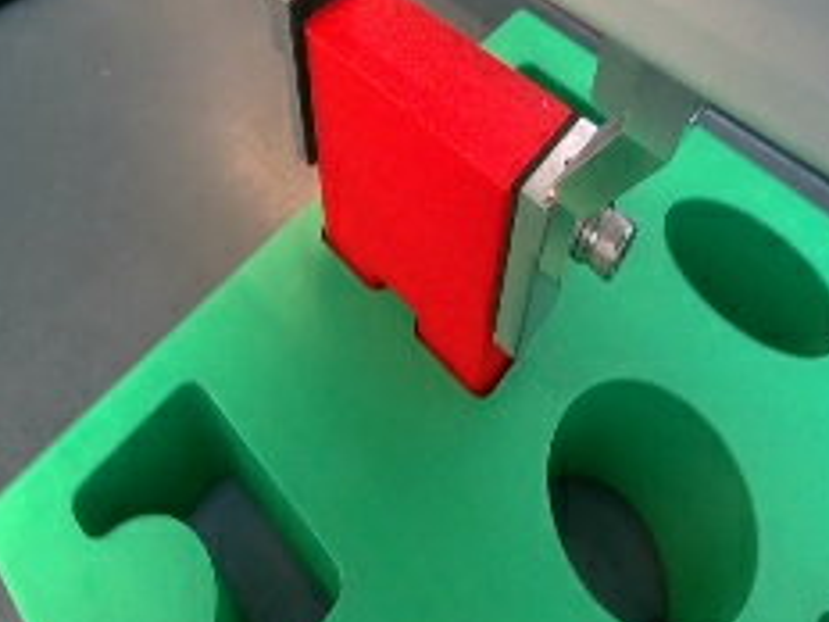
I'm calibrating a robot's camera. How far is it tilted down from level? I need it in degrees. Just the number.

53

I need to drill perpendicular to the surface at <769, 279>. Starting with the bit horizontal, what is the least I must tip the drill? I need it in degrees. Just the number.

1

